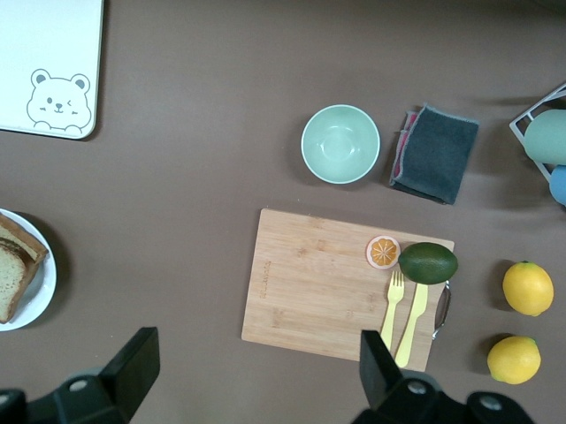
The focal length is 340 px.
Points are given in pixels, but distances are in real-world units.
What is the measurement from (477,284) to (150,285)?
57.5 cm

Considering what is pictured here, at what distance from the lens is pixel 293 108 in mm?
571

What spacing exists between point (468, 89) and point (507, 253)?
0.923 ft

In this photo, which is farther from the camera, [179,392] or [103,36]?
[179,392]

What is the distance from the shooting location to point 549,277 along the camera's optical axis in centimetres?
57.6

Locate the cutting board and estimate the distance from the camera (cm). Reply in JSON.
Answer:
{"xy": [304, 295], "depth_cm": 58.9}

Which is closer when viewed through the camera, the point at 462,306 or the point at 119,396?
the point at 119,396

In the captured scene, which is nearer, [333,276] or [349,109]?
[349,109]

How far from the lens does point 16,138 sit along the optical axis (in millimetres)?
604

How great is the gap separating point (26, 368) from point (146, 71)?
605mm

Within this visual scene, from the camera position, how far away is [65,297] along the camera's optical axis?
0.63 metres

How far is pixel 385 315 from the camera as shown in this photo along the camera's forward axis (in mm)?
583

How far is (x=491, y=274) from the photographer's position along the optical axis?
58.1 cm

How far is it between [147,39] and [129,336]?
0.53m

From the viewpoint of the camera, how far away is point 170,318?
623 millimetres

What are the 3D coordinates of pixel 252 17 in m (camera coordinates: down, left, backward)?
(-0.324, 0.054, -0.559)

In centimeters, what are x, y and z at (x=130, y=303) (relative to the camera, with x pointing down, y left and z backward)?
(16.5, 28.4, -62.5)

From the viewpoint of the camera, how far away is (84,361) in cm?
64.3
